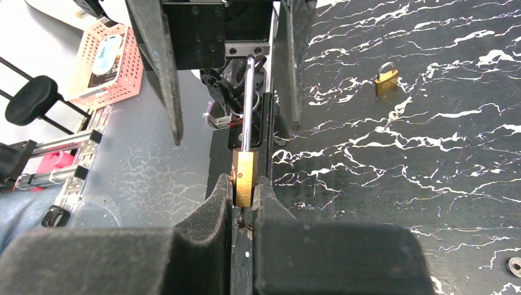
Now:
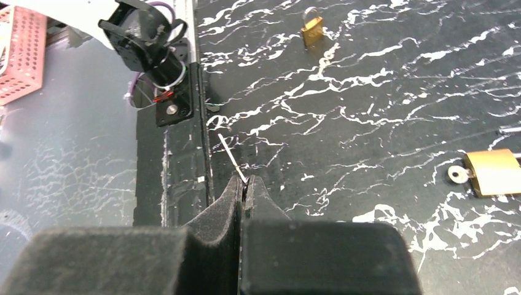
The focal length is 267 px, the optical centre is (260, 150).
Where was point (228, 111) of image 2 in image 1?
[293, 148]
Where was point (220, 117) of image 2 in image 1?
[285, 152]
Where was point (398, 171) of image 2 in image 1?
[452, 246]
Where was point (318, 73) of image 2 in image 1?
[385, 126]
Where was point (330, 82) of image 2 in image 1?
[396, 137]
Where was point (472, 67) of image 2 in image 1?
out of view
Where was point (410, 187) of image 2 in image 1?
[463, 266]
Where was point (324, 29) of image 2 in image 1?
[399, 79]
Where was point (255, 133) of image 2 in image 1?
[315, 175]
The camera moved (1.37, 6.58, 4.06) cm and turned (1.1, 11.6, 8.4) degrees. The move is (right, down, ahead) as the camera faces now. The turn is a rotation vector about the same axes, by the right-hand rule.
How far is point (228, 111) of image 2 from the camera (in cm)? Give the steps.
Match in image 1: (293, 148)
Lens distortion: small
Without the rotation = (293, 148) rotated by (-1.1, -11.6, -8.4) degrees = (239, 152)
Parallax in y = 152 - 111 = 41 px
Pixels from centre = 152 - 150 = 2 px
Depth = (focal length * move down - pixels from centre * move ahead) / parallax = (267 * 6.58 - 2 * 4.06) / 41 = (1756.86 - 8.12) / 41 = 1748.74 / 41 = 42.7 cm
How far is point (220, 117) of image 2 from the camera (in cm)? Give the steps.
Match in image 1: (285, 152)
Lens distortion: small
Without the rotation = (285, 152) rotated by (-1.1, -11.6, -8.4) degrees = (231, 157)
Parallax in y = 157 - 117 = 40 px
Pixels from centre = 157 - 150 = 7 px
Depth = (focal length * move down - pixels from centre * move ahead) / parallax = (267 * 6.58 - 7 * 4.06) / 40 = (1756.86 - 28.42) / 40 = 1728.44 / 40 = 43.2 cm
